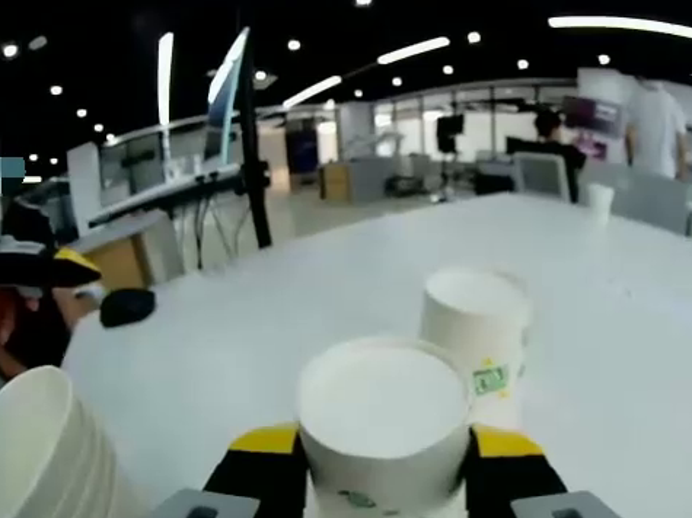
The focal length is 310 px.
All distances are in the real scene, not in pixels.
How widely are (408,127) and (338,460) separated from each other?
588.5 centimetres

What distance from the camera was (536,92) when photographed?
3.997 meters

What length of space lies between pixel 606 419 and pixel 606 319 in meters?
0.142

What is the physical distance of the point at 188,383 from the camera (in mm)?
211

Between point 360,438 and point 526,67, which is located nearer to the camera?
point 360,438

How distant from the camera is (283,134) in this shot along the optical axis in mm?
5428

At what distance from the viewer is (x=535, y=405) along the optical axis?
5.92 inches

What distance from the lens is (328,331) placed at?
0.268m

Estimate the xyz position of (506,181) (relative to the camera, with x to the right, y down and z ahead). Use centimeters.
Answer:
(209.1, -109.3, 363.3)

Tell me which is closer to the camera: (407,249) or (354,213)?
(407,249)

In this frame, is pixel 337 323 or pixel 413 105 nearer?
pixel 337 323

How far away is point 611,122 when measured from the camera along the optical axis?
1.764m

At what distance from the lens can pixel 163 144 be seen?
472.9cm

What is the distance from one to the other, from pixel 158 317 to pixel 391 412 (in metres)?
0.355

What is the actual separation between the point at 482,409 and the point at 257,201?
0.624 metres

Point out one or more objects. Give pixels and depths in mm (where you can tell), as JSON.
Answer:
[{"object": "paper cup", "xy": [389, 440], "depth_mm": 68}, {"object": "white table", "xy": [688, 374]}]

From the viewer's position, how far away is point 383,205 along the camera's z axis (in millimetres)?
4651

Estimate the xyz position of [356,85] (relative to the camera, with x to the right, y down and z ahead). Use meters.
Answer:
(0.106, -3.423, 5.368)
